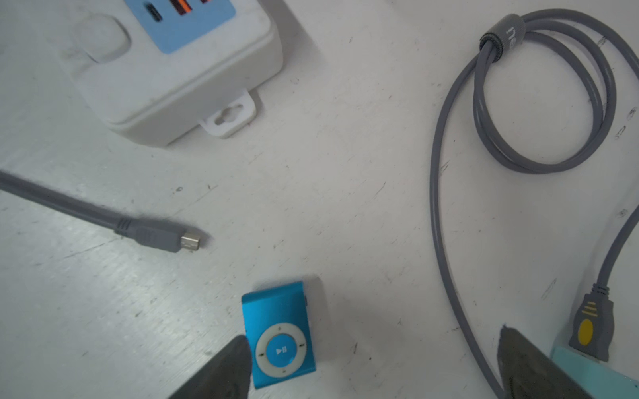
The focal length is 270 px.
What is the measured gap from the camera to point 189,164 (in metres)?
0.150

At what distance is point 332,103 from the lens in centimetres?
16.1

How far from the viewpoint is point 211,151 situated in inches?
5.97

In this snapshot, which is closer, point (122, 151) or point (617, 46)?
point (122, 151)

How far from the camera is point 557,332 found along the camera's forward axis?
0.523 ft

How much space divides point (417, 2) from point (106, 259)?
22.9cm

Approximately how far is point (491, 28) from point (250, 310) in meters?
0.232

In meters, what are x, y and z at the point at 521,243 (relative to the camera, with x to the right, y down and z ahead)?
(0.135, 0.027, 0.164)

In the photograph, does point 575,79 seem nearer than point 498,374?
No

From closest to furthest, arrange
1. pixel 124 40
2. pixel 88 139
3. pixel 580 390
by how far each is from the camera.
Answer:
pixel 580 390, pixel 124 40, pixel 88 139

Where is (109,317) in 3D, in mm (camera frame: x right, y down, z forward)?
(-98, 52, 141)

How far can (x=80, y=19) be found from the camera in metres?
0.124

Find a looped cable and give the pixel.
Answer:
[542, 91]

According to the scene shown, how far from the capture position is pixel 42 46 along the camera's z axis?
0.150 m

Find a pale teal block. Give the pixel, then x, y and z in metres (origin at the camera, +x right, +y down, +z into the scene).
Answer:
[600, 385], at (0.153, 0.095, 0.129)

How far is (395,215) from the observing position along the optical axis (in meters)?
0.158

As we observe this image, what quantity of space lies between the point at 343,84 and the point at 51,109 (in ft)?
0.486

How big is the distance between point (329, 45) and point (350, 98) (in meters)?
0.034

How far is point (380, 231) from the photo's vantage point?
0.156 metres
